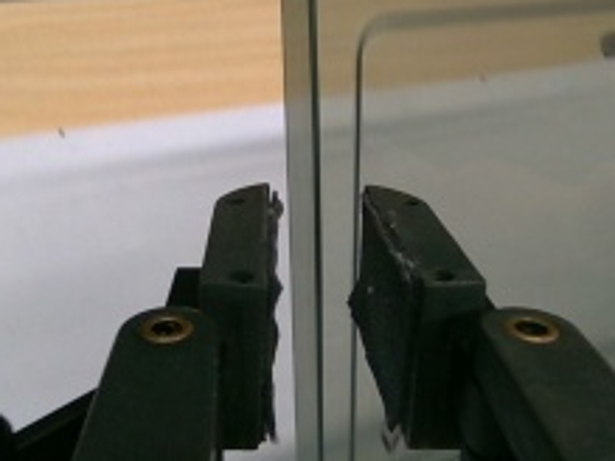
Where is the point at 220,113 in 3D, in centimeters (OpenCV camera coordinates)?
(-3.7, -4.9, 25.4)

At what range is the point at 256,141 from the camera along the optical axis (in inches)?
9.86

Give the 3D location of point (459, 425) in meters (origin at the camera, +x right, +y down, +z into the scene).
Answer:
(0.020, 0.026, 0.081)

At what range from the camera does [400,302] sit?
8.4 cm

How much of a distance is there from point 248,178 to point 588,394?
18.7 centimetres

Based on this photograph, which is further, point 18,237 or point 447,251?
point 18,237

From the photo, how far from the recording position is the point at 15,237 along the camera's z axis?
0.201m

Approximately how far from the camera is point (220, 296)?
0.260ft

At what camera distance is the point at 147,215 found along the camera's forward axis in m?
0.219

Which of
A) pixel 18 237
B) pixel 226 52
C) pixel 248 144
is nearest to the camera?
pixel 18 237

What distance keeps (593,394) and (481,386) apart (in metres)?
0.013

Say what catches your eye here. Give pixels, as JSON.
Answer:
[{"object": "clear smoky plastic lid", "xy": [582, 184]}]

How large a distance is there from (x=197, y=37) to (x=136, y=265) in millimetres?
146

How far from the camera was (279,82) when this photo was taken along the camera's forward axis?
0.991 feet

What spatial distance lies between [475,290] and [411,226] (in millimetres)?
18

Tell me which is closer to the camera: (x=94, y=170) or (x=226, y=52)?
(x=94, y=170)

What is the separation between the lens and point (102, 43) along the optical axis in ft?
0.938

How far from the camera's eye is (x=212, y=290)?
79 millimetres
